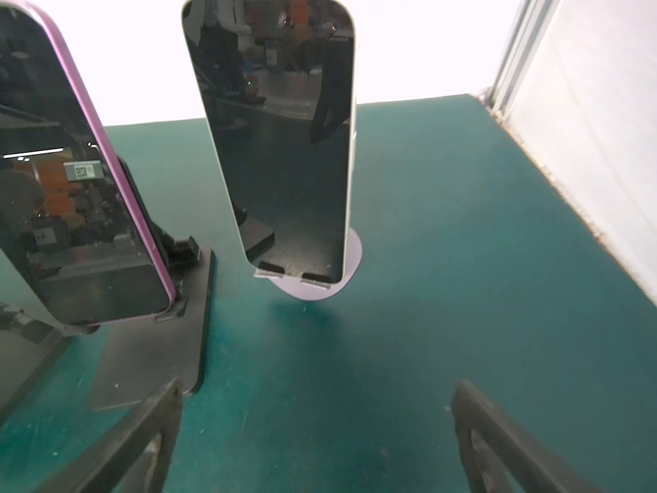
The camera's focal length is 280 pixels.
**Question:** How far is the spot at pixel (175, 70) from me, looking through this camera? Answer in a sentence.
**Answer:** In this image, the depth of the spot at pixel (175, 70) is roughly 14.0 inches.

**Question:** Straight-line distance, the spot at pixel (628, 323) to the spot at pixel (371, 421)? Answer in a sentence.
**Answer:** The distance of the spot at pixel (628, 323) from the spot at pixel (371, 421) is about 7.6 inches.

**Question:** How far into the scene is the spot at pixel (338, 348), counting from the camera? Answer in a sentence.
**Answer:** The distance from the camera to the spot at pixel (338, 348) is 7.8 inches.

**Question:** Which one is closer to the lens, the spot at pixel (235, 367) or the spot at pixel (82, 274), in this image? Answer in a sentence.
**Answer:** Of the two, the spot at pixel (235, 367) and the spot at pixel (82, 274), the one nearest the camera is the spot at pixel (82, 274).

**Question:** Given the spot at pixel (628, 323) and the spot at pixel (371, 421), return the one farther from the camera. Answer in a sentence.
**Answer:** Of the spot at pixel (628, 323) and the spot at pixel (371, 421), the one sitting further away is the spot at pixel (628, 323).

